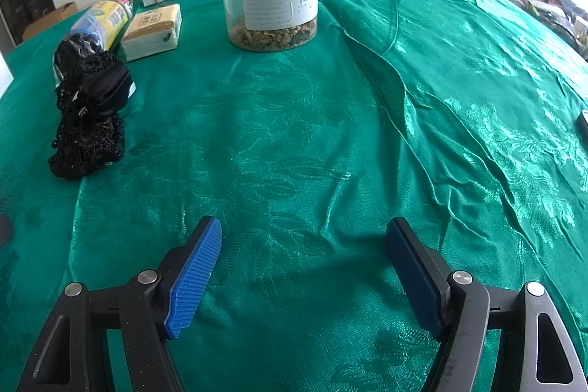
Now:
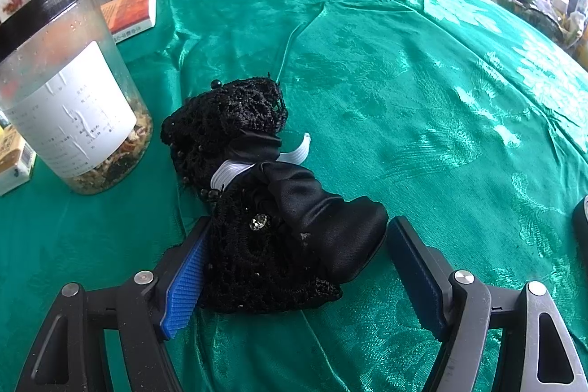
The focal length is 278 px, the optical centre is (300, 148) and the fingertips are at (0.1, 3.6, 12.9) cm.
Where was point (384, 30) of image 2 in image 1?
[453, 10]
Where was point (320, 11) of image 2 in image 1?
out of view
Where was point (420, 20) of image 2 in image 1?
[475, 9]
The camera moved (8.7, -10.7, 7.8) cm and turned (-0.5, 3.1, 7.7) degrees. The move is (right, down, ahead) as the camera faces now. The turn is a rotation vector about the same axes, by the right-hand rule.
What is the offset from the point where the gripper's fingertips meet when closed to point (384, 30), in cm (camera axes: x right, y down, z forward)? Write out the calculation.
In image 1: (453, 10)
Lens distortion: too large to triangulate
Depth by eye ≈ 23.1 cm
Right of the camera ≈ 7.7 cm
Down from the camera ≈ -10.9 cm
From the fingertips = (right, down, depth) - fingertips = (7.7, -10.9, 23.1) - (0.1, 3.6, 12.9) = (7.6, -14.5, 10.2) cm
If I closed now, would that point be between the fingertips? no
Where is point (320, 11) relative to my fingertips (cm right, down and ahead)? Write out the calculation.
In image 1: out of view, so can't triangulate
Depth by eye ≈ 26.0 cm
Right of the camera ≈ 2.0 cm
Down from the camera ≈ -14.0 cm
From the fingertips = (right, down, depth) - fingertips = (2.0, -14.0, 26.0) - (0.1, 3.6, 12.9) = (1.9, -17.6, 13.1) cm
If I closed now, would that point be between the fingertips? no
